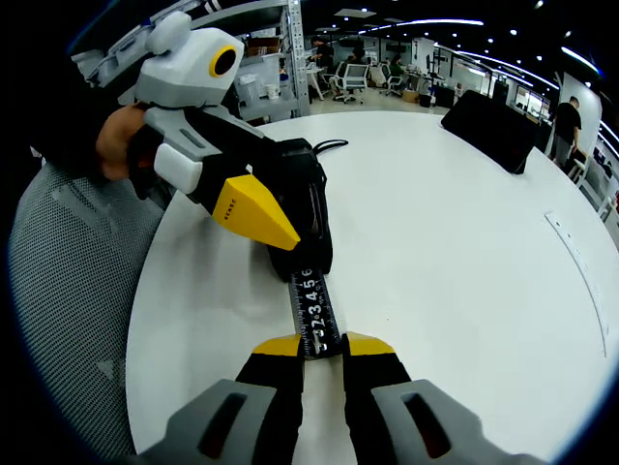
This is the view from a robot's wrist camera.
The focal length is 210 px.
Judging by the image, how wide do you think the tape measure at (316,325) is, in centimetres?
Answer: 2.3cm
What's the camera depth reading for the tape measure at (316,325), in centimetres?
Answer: 11.4cm
